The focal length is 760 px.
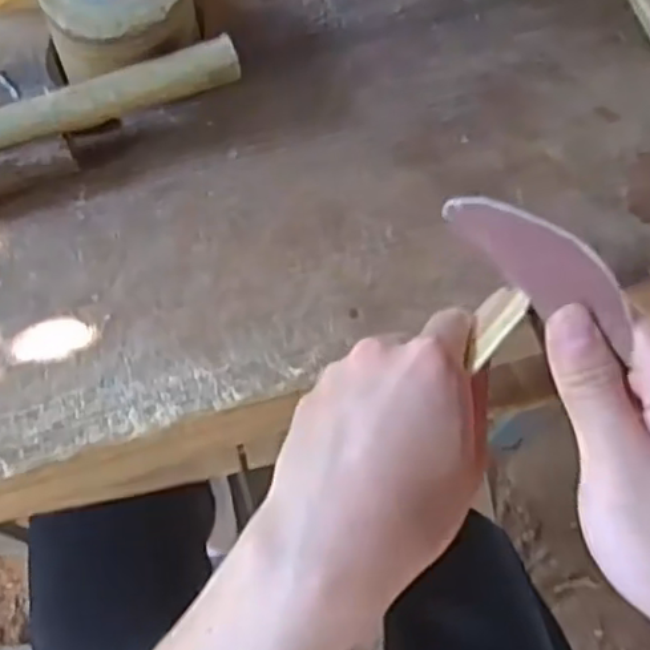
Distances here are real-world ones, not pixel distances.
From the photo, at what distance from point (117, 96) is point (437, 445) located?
308 millimetres

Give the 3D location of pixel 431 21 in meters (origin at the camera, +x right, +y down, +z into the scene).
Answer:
(0.076, -0.222, 0.556)

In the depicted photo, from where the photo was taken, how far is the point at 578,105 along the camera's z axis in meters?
0.536

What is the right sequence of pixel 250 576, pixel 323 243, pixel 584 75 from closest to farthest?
pixel 250 576, pixel 323 243, pixel 584 75

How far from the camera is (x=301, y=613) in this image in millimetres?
283

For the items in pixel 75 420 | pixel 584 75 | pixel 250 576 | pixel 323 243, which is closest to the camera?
pixel 250 576

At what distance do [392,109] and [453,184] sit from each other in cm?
7.0

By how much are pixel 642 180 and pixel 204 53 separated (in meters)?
0.292

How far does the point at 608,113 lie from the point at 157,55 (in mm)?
304

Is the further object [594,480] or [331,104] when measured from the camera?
[331,104]

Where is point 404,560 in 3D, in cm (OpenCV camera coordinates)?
(2.7, 8.5, 29.5)

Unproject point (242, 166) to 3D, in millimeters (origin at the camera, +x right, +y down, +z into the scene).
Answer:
(-56, -108, 508)

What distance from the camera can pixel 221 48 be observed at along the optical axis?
478mm

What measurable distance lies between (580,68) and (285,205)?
0.231 metres

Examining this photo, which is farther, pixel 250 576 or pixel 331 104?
pixel 331 104

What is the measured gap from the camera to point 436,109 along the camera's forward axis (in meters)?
0.530

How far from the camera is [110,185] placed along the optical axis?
0.493 metres

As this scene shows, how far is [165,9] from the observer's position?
0.459 m

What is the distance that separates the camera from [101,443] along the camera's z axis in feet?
1.450

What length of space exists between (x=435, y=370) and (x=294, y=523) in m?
0.081

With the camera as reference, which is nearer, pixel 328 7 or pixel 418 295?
pixel 418 295

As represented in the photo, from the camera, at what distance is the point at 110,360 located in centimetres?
45.6

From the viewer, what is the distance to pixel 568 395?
30.4 cm
